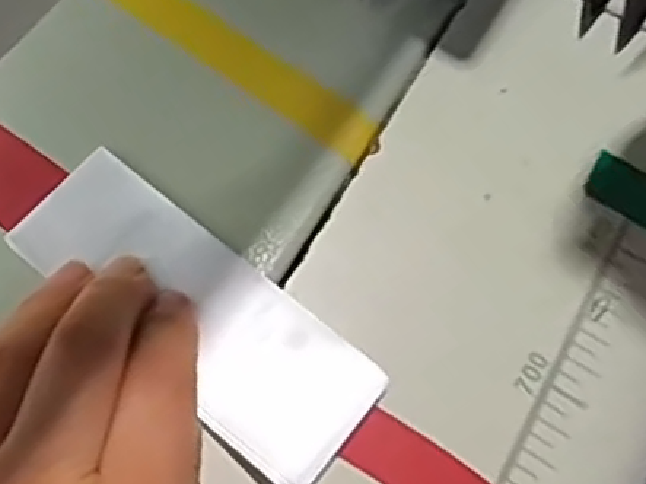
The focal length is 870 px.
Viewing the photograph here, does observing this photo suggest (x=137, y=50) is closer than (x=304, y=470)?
No

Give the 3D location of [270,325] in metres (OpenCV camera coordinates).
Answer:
(-0.016, 0.023, 0.251)

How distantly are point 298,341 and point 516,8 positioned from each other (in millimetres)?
145

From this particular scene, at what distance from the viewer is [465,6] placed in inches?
12.13

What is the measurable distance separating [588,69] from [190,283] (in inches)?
6.05

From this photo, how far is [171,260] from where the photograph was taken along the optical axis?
0.828ft

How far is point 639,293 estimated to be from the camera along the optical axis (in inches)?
11.28

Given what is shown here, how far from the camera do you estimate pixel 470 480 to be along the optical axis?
256mm

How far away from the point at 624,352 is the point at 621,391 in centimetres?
1.2

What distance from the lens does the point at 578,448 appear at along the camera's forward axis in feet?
0.871

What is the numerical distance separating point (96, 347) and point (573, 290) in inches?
5.81

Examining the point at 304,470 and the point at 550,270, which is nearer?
the point at 304,470

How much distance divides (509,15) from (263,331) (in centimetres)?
14.4

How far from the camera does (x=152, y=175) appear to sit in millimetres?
267

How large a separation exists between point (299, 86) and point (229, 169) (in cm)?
3.7

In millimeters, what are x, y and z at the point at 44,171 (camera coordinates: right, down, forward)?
(-86, -21, 257)

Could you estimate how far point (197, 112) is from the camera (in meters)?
0.277

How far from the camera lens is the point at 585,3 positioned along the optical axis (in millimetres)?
316

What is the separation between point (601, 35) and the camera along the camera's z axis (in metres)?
0.314

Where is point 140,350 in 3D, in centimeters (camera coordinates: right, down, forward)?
(-4.5, 2.7, 21.4)

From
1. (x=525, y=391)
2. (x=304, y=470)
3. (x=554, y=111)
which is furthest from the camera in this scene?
(x=554, y=111)

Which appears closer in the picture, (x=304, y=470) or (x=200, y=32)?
(x=304, y=470)

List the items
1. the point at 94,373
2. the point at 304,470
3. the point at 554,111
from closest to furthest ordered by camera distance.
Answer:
the point at 94,373 → the point at 304,470 → the point at 554,111
